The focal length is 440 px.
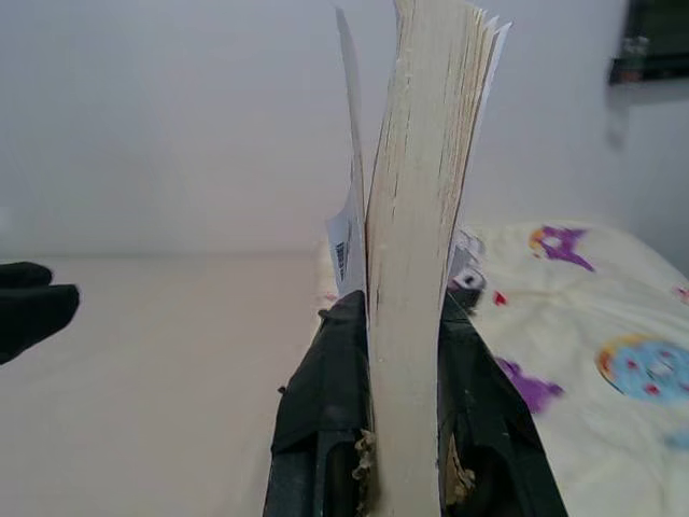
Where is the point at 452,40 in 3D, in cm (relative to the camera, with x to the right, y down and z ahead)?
(2.2, -4.2, 8.8)

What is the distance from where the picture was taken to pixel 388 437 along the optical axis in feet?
0.23

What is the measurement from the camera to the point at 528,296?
0.67 metres

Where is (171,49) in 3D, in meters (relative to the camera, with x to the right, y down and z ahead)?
(-0.321, -0.382, 0.824)

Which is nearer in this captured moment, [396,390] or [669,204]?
[396,390]

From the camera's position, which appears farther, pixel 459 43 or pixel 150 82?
pixel 150 82

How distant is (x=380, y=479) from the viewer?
0.07 metres

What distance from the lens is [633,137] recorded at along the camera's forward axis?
81.5cm

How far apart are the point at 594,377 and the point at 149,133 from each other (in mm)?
879

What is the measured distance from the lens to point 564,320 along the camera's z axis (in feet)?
2.00

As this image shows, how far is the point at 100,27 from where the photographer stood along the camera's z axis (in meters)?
0.82

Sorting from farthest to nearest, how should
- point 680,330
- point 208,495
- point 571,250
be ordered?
point 571,250
point 680,330
point 208,495

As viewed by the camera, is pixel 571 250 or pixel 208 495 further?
pixel 571 250

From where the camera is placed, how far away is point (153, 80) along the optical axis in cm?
85.0

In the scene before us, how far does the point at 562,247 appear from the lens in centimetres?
78.4

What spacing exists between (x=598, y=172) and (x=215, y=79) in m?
0.75

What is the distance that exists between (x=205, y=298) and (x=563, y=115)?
2.467 feet

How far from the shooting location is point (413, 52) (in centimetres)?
9.3

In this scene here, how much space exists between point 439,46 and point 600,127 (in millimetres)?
882

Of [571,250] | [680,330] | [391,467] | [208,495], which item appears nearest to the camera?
[391,467]

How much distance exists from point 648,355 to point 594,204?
40.4 cm

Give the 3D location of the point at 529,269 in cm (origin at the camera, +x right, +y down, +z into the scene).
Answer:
(31.8, 3.0, 74.3)

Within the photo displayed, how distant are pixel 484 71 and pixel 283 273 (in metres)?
0.82
